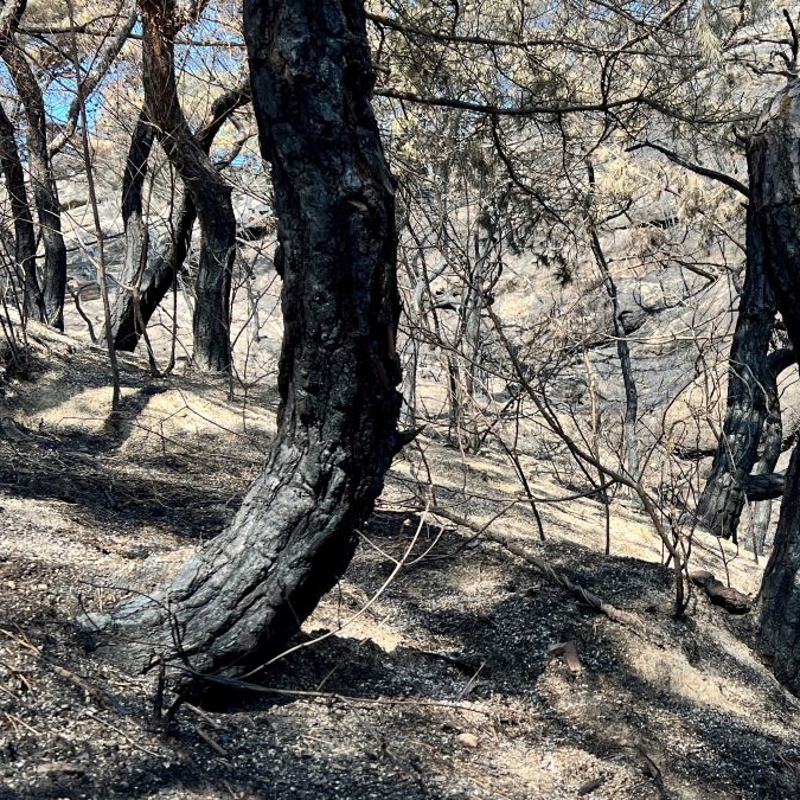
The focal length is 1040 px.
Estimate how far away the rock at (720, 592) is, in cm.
395.5
